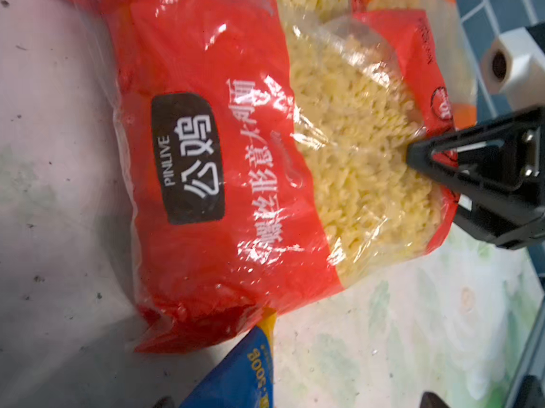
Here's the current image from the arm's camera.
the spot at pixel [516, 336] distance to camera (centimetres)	37
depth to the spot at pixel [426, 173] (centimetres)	20
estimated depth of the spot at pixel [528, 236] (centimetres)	17
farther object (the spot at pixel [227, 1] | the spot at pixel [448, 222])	spot at pixel [448, 222]
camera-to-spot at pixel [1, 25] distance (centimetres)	16
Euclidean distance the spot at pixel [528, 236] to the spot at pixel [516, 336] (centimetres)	29
